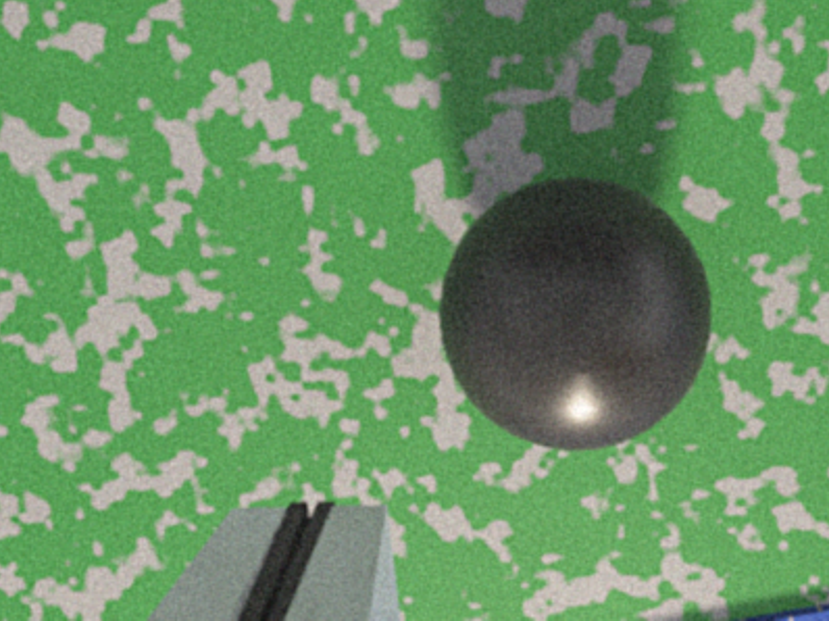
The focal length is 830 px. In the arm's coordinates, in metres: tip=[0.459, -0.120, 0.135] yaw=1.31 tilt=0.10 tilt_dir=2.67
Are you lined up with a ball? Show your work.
Ball: pixel (575, 313)
Spot straight below the gripper: (441, 251)
Error right in the image: about 0.029 m
Error up in the image: about 0.003 m
Image right, in the arm's axes = (cos(yaw), sin(yaw)) = (cos(1.31), sin(1.31)) = (0.258, 0.966)
Image up, in the arm's axes = (-sin(yaw), cos(yaw)) = (-0.966, 0.258)
Move = error right * image right + error up * image up = 0.029 * (0.258, 0.966) + 0.003 * (-0.966, 0.258) = (0.005, 0.029) m
New position = tip + move = (0.459, -0.120) + (0.005, 0.029) = (0.464, -0.091) m
Length of the move = sqrt(0.005^2 + 0.029^2) = 0.029 m
Lined up (within 0.02 m)? 0.029 >= 0.02, so no
